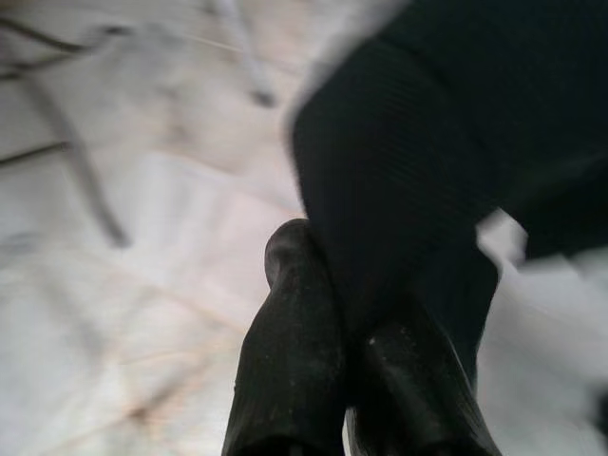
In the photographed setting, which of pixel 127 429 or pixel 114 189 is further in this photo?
pixel 114 189

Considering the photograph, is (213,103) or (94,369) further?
(213,103)

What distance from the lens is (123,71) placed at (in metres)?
0.953

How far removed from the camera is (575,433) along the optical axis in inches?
22.66

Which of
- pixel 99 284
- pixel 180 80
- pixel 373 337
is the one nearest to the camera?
pixel 373 337

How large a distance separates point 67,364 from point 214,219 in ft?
1.387

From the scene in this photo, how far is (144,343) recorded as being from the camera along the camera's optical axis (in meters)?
0.750

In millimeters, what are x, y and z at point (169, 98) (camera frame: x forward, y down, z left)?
(900, -319, 326)

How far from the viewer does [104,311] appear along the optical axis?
0.787m

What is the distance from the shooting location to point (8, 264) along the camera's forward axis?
0.854 metres

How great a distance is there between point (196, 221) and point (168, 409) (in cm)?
36.4

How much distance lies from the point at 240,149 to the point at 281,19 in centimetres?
36.0

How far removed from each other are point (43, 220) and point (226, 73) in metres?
0.545

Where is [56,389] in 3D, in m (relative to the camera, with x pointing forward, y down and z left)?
(0.773, 0.321, 0.512)

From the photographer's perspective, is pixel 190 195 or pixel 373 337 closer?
pixel 373 337

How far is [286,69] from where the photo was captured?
0.871 m

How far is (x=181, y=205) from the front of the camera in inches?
32.19

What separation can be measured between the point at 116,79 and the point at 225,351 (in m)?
0.733

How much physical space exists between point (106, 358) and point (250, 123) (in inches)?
22.68

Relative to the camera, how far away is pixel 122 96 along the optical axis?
928 mm

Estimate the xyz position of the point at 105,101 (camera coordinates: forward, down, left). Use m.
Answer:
(0.932, -0.325, 0.496)

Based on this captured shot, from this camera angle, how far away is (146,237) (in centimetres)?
81.0

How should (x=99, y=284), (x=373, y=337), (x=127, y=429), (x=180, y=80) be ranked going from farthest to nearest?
(x=180, y=80) → (x=99, y=284) → (x=127, y=429) → (x=373, y=337)
